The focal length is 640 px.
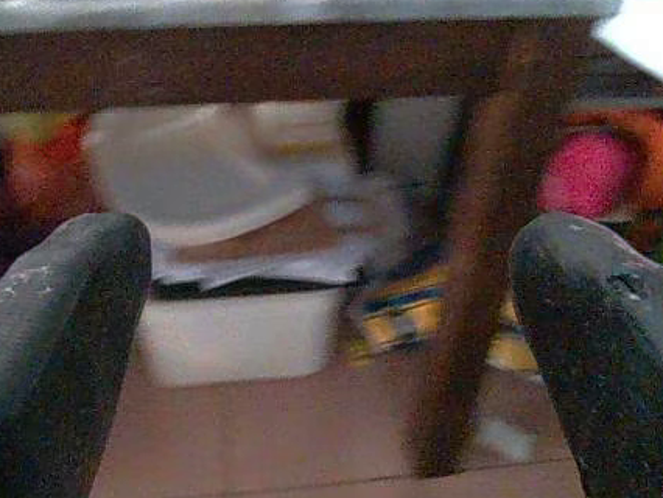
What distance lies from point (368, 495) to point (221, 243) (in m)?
0.414

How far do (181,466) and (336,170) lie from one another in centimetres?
51.4

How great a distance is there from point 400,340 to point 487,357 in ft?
0.907

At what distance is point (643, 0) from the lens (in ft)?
1.551

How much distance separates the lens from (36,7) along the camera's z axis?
0.408 metres

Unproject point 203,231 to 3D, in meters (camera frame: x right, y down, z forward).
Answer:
(-0.186, -0.026, 0.901)

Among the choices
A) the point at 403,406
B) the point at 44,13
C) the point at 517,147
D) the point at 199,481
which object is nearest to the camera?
the point at 44,13

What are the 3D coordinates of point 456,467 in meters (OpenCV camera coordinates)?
(0.179, 0.315, 0.941)

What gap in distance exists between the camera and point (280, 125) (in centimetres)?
105.6

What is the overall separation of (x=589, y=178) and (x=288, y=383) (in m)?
0.571

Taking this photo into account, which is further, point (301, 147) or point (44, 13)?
point (301, 147)

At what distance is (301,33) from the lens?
1.484 ft

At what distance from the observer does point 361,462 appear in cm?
94.7

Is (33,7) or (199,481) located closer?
(33,7)

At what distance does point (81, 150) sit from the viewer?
1015 mm

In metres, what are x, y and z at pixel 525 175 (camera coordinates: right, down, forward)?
(0.178, -0.069, 0.590)

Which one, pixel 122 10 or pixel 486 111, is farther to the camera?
pixel 486 111

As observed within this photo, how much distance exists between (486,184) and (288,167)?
480 mm

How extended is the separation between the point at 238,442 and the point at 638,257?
36.62 inches

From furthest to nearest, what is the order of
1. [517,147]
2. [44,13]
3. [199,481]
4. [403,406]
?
[403,406]
[199,481]
[517,147]
[44,13]

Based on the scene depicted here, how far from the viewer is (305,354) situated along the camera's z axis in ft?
3.341

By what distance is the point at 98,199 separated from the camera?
3.391 feet

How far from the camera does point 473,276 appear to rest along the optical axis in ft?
2.205
